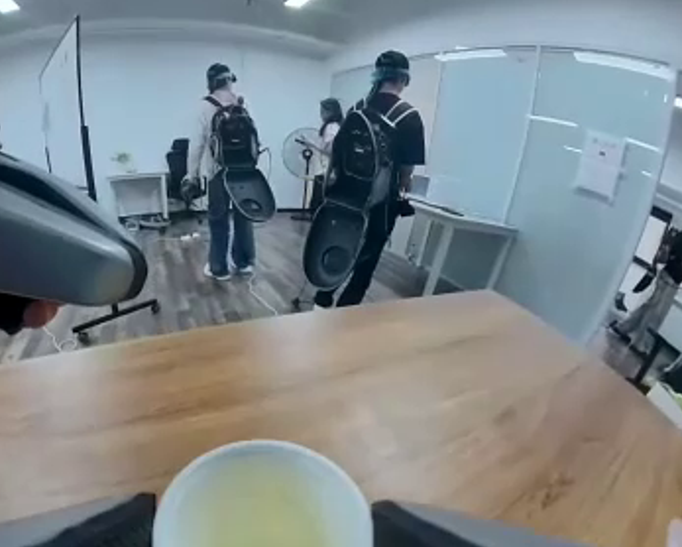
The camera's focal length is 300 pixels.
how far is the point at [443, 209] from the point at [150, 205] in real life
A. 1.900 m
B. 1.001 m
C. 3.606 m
C
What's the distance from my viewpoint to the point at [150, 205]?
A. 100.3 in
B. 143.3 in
B
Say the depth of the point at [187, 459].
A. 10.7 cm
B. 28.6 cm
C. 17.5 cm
C
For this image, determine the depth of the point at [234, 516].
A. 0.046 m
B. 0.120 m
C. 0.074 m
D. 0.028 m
C
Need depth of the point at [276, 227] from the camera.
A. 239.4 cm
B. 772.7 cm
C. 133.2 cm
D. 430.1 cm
D
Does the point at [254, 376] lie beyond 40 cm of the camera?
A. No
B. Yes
A
